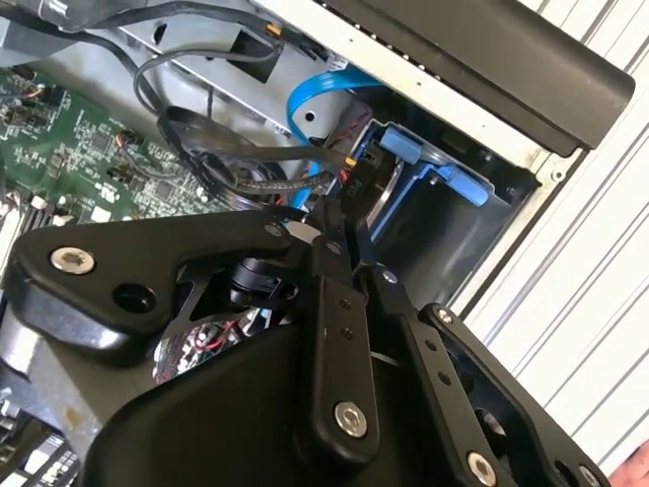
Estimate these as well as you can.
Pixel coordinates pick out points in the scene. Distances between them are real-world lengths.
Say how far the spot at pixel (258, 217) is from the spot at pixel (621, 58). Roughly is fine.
306 mm
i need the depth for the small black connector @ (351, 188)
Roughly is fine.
167 mm
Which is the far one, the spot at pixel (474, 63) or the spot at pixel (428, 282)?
the spot at pixel (428, 282)
